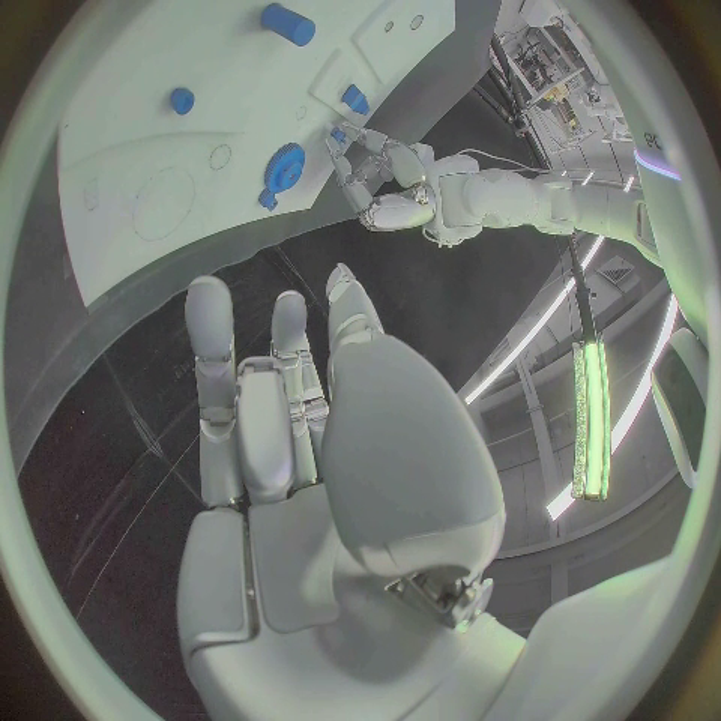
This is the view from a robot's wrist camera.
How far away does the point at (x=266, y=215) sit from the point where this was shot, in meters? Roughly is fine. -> 0.28
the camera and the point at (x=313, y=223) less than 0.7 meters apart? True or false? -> True
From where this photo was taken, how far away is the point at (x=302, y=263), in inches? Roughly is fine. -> 38
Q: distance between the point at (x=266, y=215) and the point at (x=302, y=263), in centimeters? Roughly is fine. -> 73
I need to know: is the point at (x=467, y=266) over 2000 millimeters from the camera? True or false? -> False
